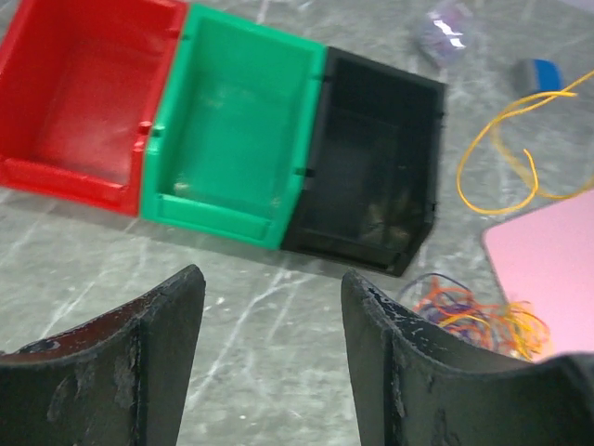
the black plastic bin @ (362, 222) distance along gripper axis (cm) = 18.1
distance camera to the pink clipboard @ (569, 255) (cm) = 45.5
